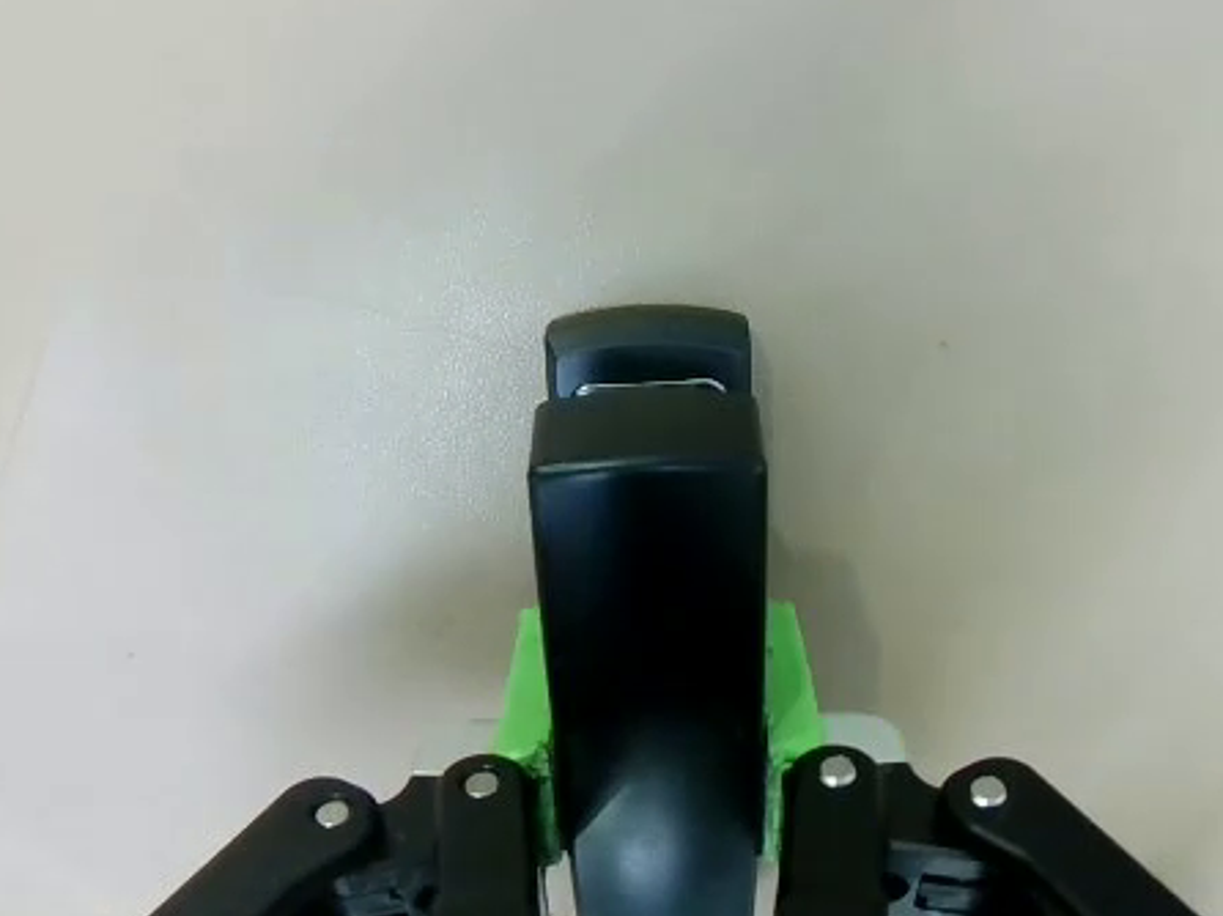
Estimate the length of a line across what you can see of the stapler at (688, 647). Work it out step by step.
True span: about 2.6 cm
Opposite edges: (544, 650), (767, 646)
Span in pixels = sqrt((767 - 544)^2 + (650 - 646)^2) = 223 px
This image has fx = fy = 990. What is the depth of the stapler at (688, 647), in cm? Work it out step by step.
Depth = focal length * true span / span in pixels = 990 * 2.6 / 223 = 11.5 cm
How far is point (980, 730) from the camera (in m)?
0.180
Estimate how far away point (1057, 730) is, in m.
0.181
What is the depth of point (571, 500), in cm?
10.7
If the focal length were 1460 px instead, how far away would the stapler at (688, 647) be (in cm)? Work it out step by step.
Depth = focal length * true span / span in pixels = 1460 * 2.6 / 223 = 17.0 cm
